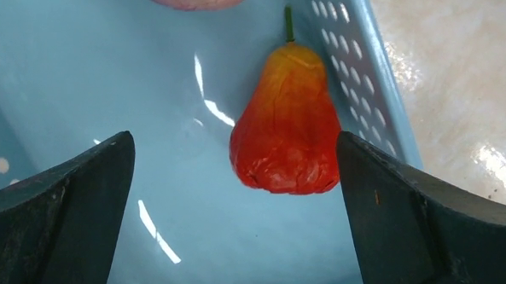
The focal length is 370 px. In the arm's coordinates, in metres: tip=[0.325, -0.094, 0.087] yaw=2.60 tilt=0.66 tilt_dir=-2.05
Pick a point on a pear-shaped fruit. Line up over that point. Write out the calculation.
Pear-shaped fruit: at (286, 130)
Going straight down, the gripper lands at: (240, 113)
Error right in the image ≈ 0.022 m
Error up in the image ≈ -0.002 m
Image right, in the arm's axes = (cos(yaw), sin(yaw)) = (cos(2.60), sin(2.60)) = (-0.857, 0.516)
Image up, in the arm's axes = (-sin(yaw), cos(yaw)) = (-0.516, -0.857)
Move = error right · image right + error up · image up = 0.022 · (-0.857, 0.516) + (-0.002) · (-0.516, -0.857) = (-0.018, 0.013) m
New position = tip + move = (0.325, -0.094) + (-0.018, 0.013) = (0.307, -0.081) m
Length of the move = √((-0.018)² + 0.013²) = 0.022 m
Lined up to begin with (within 0.02 m)? 0.022 ≥ 0.02, so no
